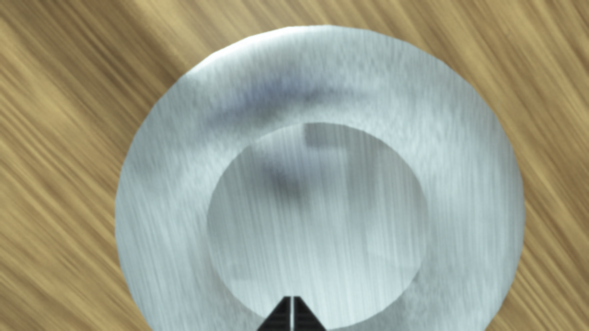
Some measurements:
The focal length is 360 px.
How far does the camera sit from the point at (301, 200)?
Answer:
0.221 m
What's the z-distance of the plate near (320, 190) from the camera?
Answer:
0.219 m
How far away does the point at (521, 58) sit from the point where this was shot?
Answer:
0.205 m
